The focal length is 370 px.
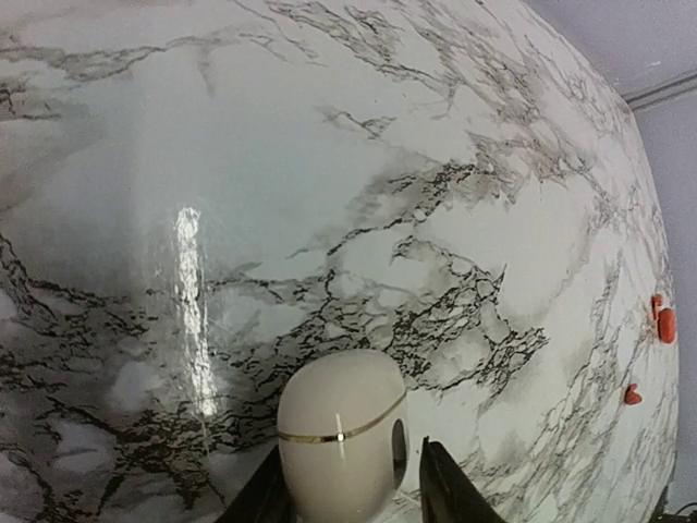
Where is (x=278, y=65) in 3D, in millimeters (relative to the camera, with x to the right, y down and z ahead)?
(-29, -75, 120)

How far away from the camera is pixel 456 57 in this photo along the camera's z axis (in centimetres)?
18.6

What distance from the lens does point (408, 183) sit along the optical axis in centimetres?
14.5

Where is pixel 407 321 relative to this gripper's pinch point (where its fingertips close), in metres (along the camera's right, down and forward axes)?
(0.018, -0.033, 0.041)

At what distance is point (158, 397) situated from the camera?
0.279 ft

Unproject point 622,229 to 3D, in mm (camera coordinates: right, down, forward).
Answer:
(277, -41, 312)

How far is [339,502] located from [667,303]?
0.610 m

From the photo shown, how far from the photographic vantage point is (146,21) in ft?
0.307

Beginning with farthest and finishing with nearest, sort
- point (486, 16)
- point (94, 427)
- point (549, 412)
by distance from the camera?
1. point (486, 16)
2. point (549, 412)
3. point (94, 427)

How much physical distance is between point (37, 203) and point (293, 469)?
9.7 centimetres

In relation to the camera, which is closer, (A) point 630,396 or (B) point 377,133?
(B) point 377,133

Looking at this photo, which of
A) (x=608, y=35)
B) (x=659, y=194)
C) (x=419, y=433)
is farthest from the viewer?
(x=659, y=194)

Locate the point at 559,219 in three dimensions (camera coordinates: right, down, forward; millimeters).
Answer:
(137, -33, 220)

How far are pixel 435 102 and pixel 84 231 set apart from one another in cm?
15.7

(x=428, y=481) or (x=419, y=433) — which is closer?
(x=428, y=481)

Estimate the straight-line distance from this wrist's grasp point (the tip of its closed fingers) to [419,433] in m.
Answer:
0.045

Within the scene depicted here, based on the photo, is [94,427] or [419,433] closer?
[94,427]

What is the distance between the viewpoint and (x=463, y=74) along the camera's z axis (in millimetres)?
185

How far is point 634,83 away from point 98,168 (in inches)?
30.77

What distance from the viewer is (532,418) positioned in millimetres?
173

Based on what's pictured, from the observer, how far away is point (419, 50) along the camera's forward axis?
0.167 meters

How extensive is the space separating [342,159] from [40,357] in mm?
116

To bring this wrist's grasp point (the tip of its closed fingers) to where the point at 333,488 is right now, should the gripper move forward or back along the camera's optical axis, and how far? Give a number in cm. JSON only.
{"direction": "back", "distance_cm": 1.7}

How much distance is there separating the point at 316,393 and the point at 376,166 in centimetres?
8.9

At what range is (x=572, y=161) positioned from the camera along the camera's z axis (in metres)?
0.255

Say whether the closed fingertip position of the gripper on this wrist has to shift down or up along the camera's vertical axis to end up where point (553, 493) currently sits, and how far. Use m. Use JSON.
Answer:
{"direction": "down", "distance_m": 0.091}

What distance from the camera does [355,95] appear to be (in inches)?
5.43
